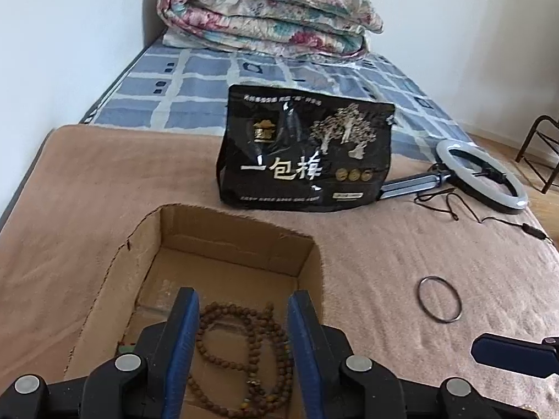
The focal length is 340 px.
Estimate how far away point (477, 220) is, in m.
0.499
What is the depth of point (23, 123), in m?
0.402
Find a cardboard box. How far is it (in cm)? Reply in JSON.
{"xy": [244, 261], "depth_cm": 35.9}
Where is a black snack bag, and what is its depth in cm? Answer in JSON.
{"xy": [296, 149], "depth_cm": 41.7}
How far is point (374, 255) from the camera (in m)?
0.405
